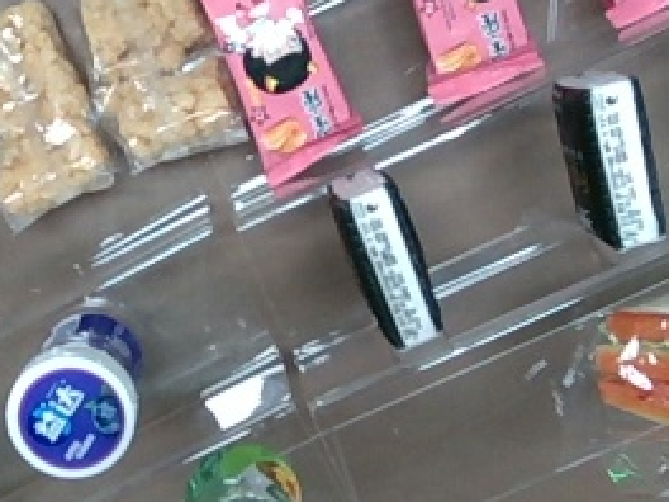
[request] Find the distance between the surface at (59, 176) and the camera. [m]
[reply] 0.498 meters.
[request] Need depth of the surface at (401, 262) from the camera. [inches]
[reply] 17.1 inches.
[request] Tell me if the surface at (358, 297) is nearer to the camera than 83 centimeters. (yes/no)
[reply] Yes.
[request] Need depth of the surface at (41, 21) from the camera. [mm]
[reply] 508 millimeters.
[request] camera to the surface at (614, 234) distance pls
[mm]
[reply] 445 millimeters.
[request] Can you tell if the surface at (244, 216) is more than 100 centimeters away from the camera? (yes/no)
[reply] No.
